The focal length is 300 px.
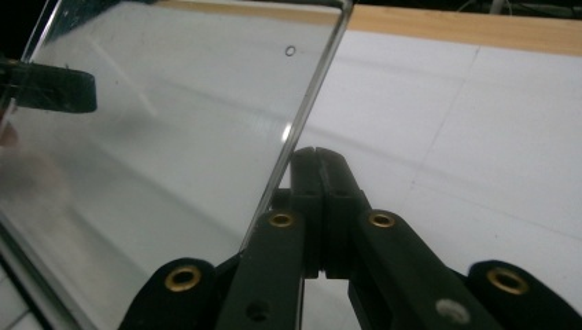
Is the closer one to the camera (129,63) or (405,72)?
(405,72)

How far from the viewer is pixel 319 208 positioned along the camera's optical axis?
79 millimetres

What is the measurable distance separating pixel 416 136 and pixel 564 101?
0.094 m

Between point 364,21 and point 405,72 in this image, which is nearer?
point 405,72

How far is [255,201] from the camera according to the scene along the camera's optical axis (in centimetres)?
17.6

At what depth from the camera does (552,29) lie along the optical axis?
0.828 ft

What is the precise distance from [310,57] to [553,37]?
19.8 cm

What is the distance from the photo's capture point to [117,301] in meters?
0.147

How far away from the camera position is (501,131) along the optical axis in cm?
17.8

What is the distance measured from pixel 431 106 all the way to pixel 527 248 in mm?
104

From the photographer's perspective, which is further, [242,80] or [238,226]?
[242,80]

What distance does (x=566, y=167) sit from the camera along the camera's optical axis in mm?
154

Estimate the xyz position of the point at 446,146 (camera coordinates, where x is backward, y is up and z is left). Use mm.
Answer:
(-177, 11, -93)

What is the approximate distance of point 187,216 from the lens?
0.177m

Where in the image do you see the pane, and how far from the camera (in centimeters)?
(170, 103), 26.2 centimeters

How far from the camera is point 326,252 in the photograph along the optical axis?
0.076m

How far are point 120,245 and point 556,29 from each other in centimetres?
37.0

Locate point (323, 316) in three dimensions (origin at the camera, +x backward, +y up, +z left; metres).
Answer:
(-0.127, -0.065, -0.014)
